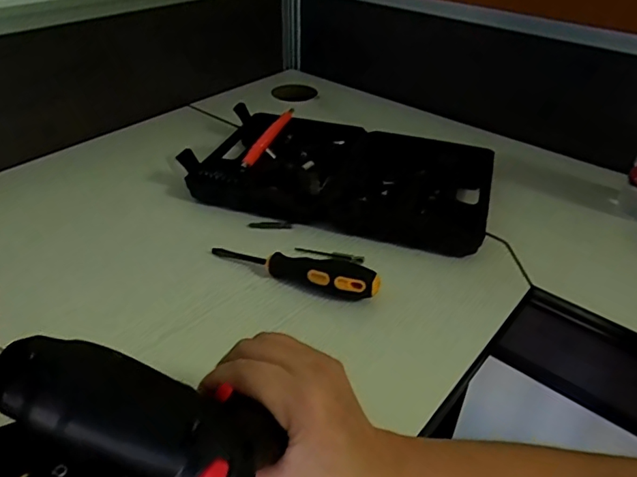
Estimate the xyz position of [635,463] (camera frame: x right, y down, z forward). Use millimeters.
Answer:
(209, 148, 327)

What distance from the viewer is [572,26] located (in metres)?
0.591

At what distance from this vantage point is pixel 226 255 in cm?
50.1

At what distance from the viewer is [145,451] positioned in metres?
0.206

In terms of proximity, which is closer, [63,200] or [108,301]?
[108,301]

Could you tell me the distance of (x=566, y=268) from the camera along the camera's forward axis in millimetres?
639

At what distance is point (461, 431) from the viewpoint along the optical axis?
2.144ft

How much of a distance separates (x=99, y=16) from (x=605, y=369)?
1042mm

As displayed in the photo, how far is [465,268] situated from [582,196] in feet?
0.852

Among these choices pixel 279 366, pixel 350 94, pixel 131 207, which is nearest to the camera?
pixel 279 366

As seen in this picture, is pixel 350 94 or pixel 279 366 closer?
pixel 279 366

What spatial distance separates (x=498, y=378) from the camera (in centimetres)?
60.7

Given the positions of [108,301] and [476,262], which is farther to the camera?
[476,262]

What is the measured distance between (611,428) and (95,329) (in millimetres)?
539

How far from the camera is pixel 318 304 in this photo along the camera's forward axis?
45.3cm

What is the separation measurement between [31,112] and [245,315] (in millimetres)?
843

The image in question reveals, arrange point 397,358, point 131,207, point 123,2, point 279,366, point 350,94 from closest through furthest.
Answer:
1. point 279,366
2. point 397,358
3. point 131,207
4. point 350,94
5. point 123,2

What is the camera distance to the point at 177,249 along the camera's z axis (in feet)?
1.689

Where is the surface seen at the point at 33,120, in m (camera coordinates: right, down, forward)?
(-0.589, -0.244, 1.023)

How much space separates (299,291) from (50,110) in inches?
33.37

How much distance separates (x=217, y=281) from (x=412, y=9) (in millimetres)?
500

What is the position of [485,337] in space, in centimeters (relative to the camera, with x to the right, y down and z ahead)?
(15.0, 8.9, 44.5)

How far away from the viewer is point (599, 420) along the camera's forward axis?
54.6 centimetres
